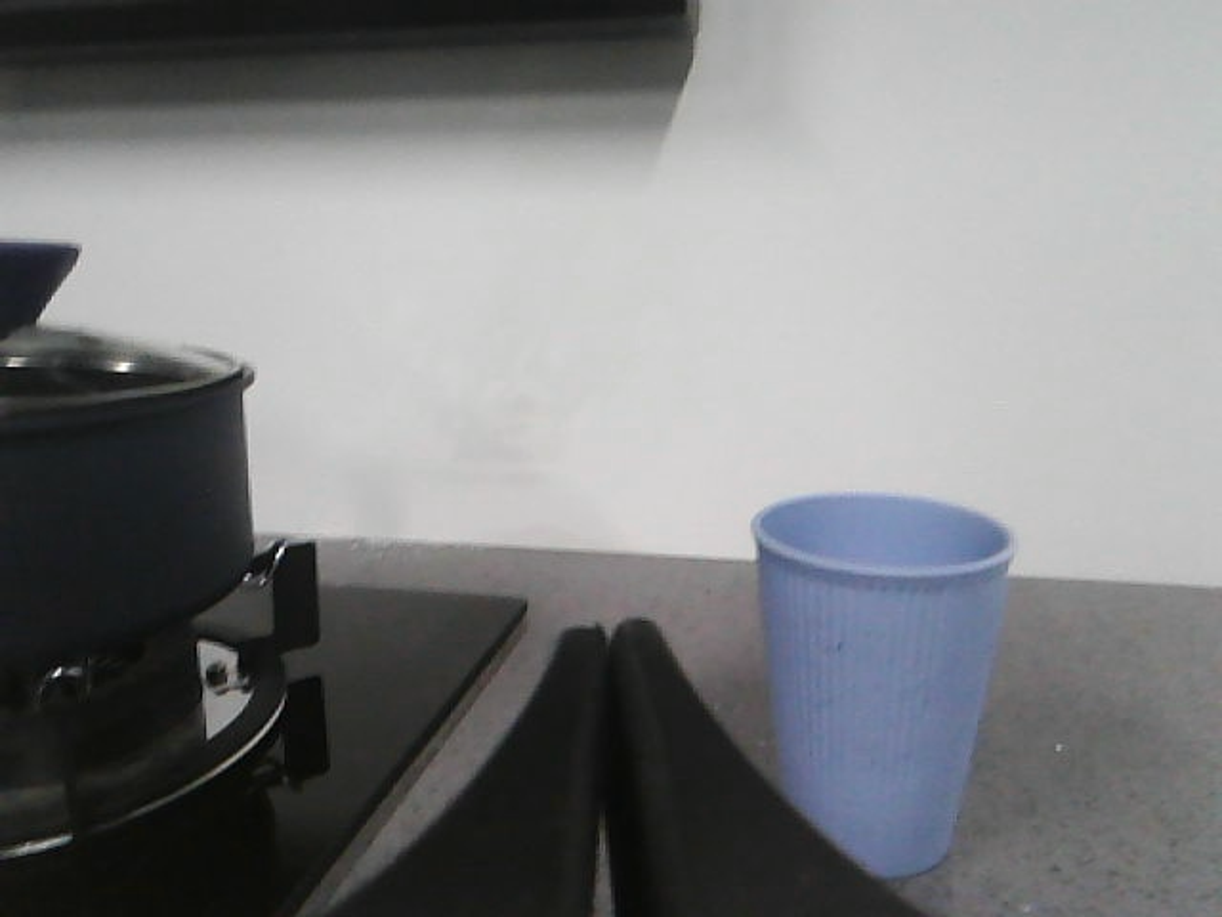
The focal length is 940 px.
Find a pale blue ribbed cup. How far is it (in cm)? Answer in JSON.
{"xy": [881, 583], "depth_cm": 26.4}
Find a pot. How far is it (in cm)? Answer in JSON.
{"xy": [125, 491], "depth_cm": 31.3}
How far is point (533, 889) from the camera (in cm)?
6.1
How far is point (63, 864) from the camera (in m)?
0.304
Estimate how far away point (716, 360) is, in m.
0.569
